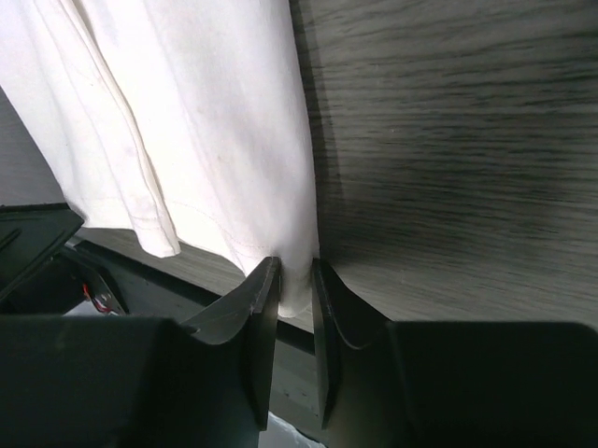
<question>Checking: how far is point (382, 224) from my camera right now, in inches? Round it.</question>
<answer>5 in.</answer>
<question>How much farther from the viewer is point (299, 214) than point (498, 35), in inches? Round it.</question>
<answer>2 in.</answer>
<question>Estimate depth: point (28, 91). Report lengths in inches. Round it.</question>
<answer>9 in.</answer>
<question>Give me the depth of point (252, 87). Report lengths in inches. Round it.</question>
<answer>4 in.</answer>
<question>does point (502, 390) exceed 2 in in distance from the camera
Write 1 for yes and 0 for no.</question>
<answer>0</answer>
<question>Estimate the distance that separates point (382, 224) and point (252, 87). Report lengths in inches. Round it.</question>
<answer>2 in.</answer>
<question>Quick sanity check: point (535, 330) more than 2 in out from the camera? Write 1 for yes and 0 for no.</question>
<answer>0</answer>
